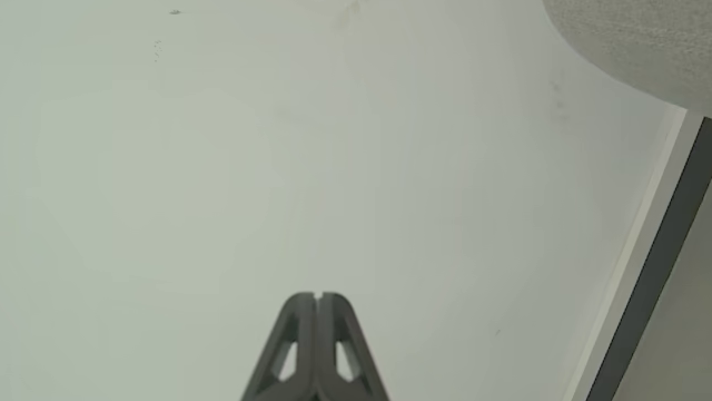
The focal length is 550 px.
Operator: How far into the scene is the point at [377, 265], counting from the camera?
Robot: About 63.2 centimetres from the camera.
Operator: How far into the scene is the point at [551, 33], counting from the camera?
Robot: About 56.2 centimetres from the camera.
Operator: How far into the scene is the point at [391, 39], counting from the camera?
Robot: About 54.5 centimetres from the camera.
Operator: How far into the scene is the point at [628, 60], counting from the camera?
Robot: About 32.7 centimetres from the camera.
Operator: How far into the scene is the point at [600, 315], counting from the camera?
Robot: About 69.5 centimetres from the camera.
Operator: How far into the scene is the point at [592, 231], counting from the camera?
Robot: About 65.0 centimetres from the camera.
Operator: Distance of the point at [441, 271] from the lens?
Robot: It's about 64.4 centimetres away.
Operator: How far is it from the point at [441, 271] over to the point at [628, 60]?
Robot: Close to 36.1 centimetres.
